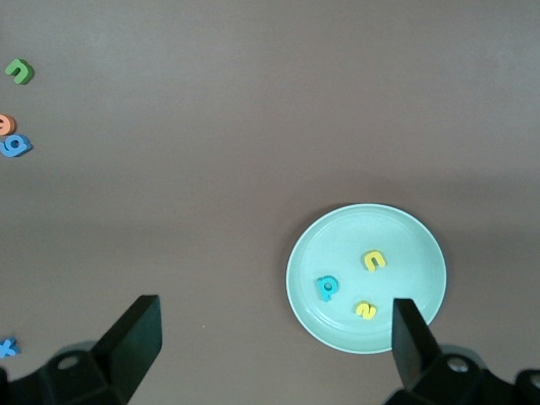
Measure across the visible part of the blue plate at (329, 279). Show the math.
Physical size ≈ 19.9 cm
Edges: (300, 321), (430, 232)
Size in the image = sqrt((430 - 300)^2 + (321 - 232)^2) = 158 px
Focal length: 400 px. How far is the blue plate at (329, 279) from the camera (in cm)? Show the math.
Distance = focal length * physical size / size in the image = 400 * 19.9 / 158 = 50.4 cm
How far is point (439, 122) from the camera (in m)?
0.48
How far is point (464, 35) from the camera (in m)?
0.46
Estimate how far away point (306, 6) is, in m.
0.46
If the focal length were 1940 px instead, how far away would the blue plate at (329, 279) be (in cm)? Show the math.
Distance = focal length * physical size / size in the image = 1940 * 19.9 / 158 = 244.3 cm
